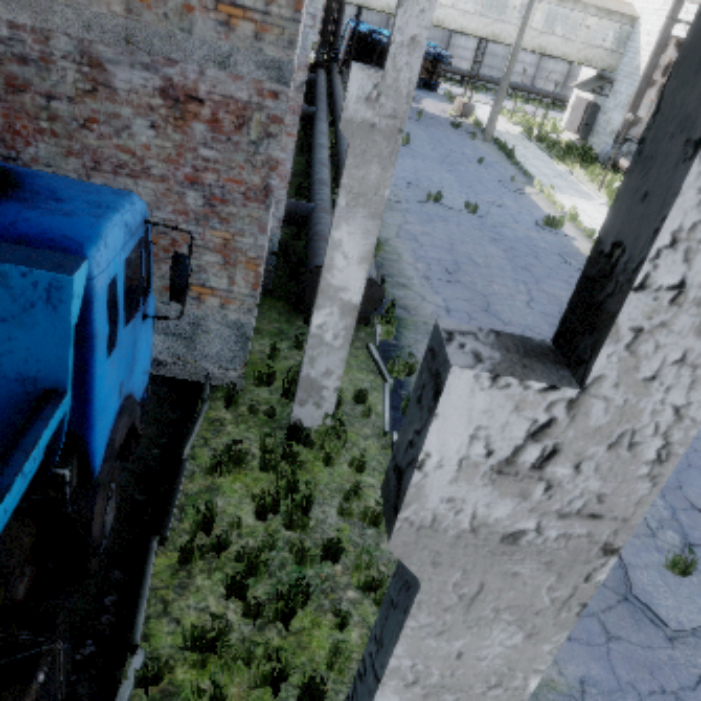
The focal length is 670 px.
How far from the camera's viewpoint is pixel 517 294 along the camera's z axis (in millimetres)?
17939

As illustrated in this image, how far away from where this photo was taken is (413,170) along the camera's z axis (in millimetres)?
28330

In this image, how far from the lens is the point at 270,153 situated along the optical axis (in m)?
9.16

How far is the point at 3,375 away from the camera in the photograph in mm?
4476

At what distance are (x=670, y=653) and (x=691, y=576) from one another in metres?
1.74

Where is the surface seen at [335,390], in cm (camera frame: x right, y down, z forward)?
(-22, 64, 993)

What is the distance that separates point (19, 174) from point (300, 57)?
7.86 m

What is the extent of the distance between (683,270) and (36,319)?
392cm

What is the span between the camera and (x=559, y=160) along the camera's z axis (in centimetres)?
3955

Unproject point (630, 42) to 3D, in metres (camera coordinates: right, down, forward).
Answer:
(16.96, -18.22, 44.06)

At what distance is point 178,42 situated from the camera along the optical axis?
856cm

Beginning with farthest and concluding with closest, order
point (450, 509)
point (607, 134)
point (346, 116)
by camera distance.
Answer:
1. point (607, 134)
2. point (346, 116)
3. point (450, 509)

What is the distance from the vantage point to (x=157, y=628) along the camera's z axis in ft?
20.9

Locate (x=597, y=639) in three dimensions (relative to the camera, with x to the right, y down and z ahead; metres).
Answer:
(2.93, 3.44, 7.58)

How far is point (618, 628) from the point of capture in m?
7.82

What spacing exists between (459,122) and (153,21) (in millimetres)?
35198

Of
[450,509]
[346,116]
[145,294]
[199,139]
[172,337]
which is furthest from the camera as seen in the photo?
[172,337]

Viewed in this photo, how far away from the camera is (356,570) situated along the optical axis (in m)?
7.64

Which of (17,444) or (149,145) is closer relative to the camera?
(17,444)

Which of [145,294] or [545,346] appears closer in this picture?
[545,346]

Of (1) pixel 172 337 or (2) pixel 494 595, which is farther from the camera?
(1) pixel 172 337

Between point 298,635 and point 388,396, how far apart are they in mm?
5246

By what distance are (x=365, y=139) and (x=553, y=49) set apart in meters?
41.2
